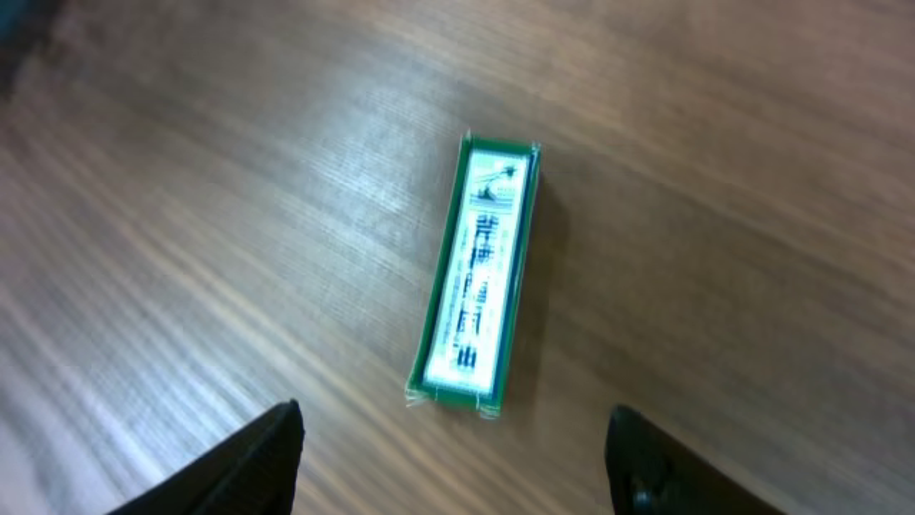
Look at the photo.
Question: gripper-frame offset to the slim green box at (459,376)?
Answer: 2 millimeters right, 28 millimeters down, 51 millimeters forward

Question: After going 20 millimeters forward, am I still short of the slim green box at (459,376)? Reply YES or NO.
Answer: YES

